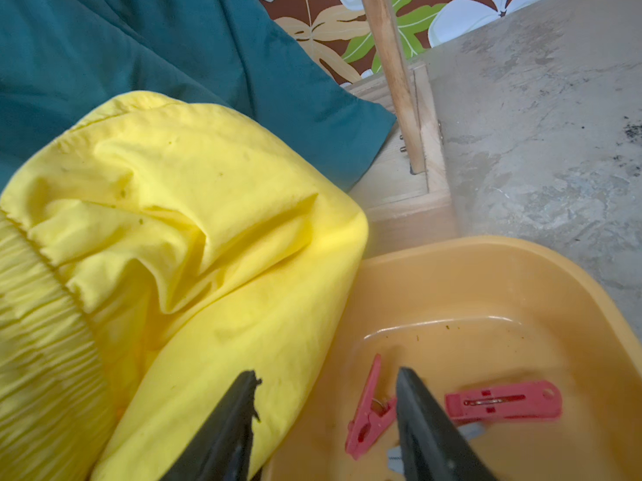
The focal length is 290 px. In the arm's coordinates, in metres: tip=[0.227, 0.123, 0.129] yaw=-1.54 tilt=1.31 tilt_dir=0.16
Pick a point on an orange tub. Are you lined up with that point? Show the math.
Orange tub: at (563, 284)
Going straight down, the gripper lands at: (415, 459)
Offset right in the image ≈ 0.097 m
Offset up in the image ≈ 0.050 m
Image right, in the arm's axes = (cos(yaw), sin(yaw)) = (cos(-1.54), sin(-1.54)) = (0.031, -1.000)
Image up, in the arm's axes = (-sin(yaw), cos(yaw)) = (1.000, 0.031)
Move = offset right × image right + offset up × image up = 0.097 × (0.031, -1.000) + 0.050 × (1.000, 0.031) = (0.053, -0.095) m
Goal = tip + move = (0.227, 0.123) + (0.053, -0.095) = (0.280, 0.028) m
Length of the move = √(0.053² + (-0.095)²) = 0.109 m
Lined up (within 0.02 m)? 0.109 ≥ 0.02, so no
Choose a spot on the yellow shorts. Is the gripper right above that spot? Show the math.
Yellow shorts: at (187, 212)
Going straight down, the gripper lands at: (415, 459)
Offset right in the image ≈ -0.053 m
Offset up in the image ≈ 0.066 m
Image right, in the arm's axes = (cos(yaw), sin(yaw)) = (cos(-1.54), sin(-1.54)) = (0.031, -1.000)
Image up, in the arm's axes = (-sin(yaw), cos(yaw)) = (1.000, 0.031)
Move = offset right × image right + offset up × image up = -0.053 × (0.031, -1.000) + 0.066 × (1.000, 0.031) = (0.064, 0.055) m
Goal = tip + move = (0.227, 0.123) + (0.064, 0.055) = (0.291, 0.178) m
Length of the move = √(0.064² + 0.055²) = 0.084 m
Lined up (within 0.02 m)? 0.084 ≥ 0.02, so no
